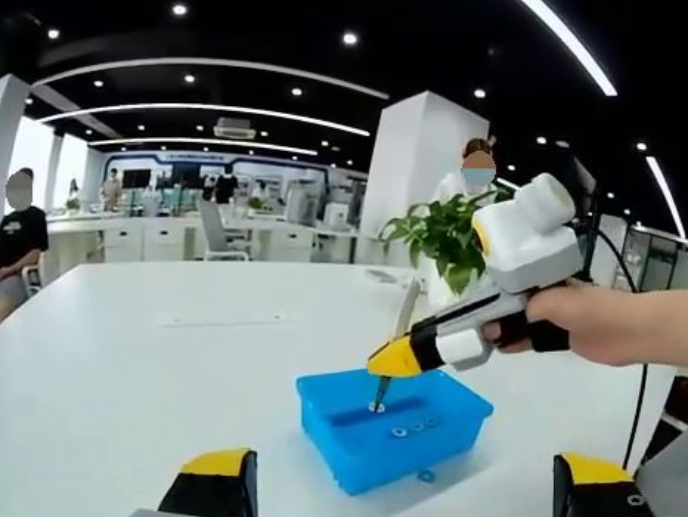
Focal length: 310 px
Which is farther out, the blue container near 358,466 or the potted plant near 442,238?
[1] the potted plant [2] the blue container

[1]

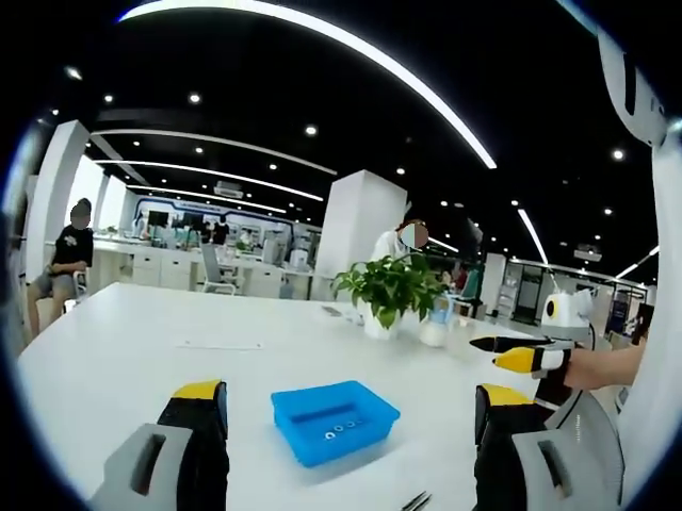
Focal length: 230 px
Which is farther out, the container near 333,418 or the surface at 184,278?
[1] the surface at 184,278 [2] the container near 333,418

[1]

